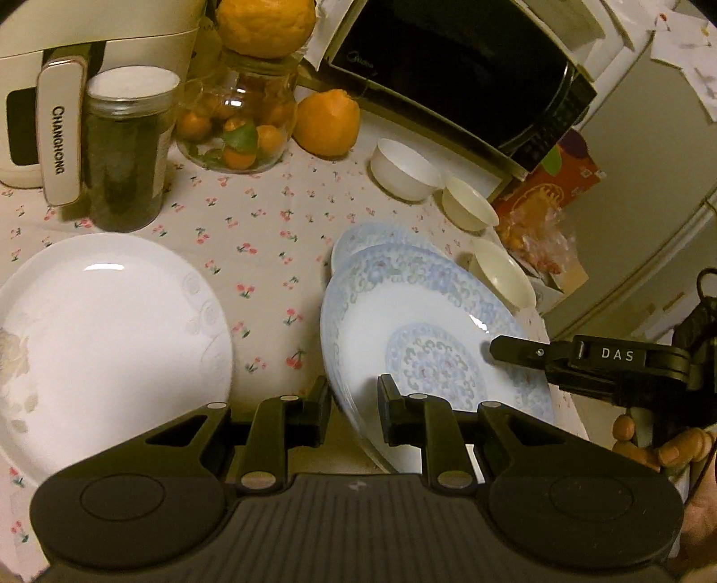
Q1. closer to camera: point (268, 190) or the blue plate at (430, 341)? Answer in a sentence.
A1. From the camera's viewpoint, the closer of point (268, 190) and the blue plate at (430, 341) is the blue plate at (430, 341).

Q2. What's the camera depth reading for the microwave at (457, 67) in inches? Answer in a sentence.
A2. The distance between the lens and the microwave at (457, 67) is 14.9 in.

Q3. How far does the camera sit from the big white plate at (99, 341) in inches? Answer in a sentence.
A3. In this image, the depth of the big white plate at (99, 341) is roughly 6.4 in.

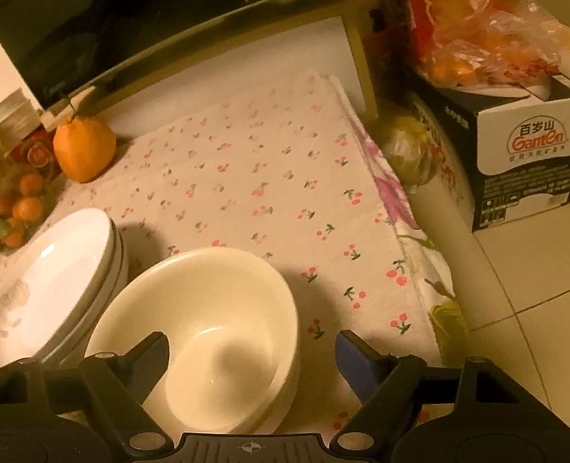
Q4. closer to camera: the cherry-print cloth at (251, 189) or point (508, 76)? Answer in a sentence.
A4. From the camera's viewpoint, the closer of the cherry-print cloth at (251, 189) and point (508, 76) is the cherry-print cloth at (251, 189).

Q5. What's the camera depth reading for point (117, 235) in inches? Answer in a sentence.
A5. The distance between the lens and point (117, 235) is 10.0 in.

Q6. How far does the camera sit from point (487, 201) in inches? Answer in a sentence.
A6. In this image, the depth of point (487, 201) is roughly 20.5 in.

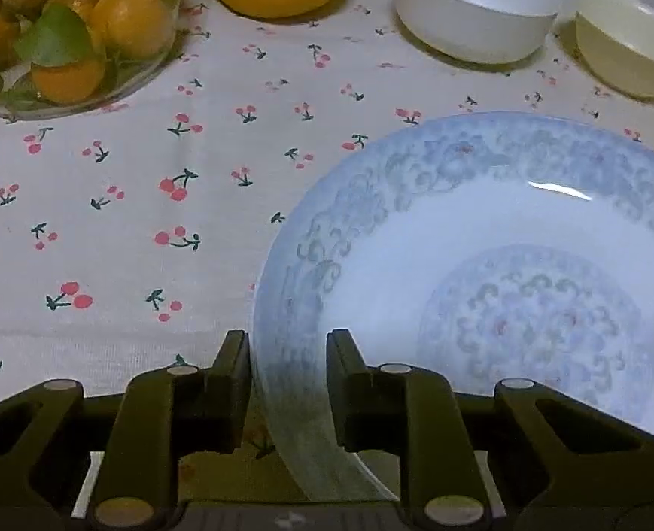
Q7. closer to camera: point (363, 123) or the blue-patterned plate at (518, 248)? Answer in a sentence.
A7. From the camera's viewpoint, the closer of point (363, 123) and the blue-patterned plate at (518, 248) is the blue-patterned plate at (518, 248).

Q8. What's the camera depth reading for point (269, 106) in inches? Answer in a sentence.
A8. The distance between the lens and point (269, 106) is 10.4 in.

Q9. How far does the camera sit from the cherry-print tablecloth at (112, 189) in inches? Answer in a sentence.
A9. In this image, the depth of the cherry-print tablecloth at (112, 189) is roughly 8.6 in.

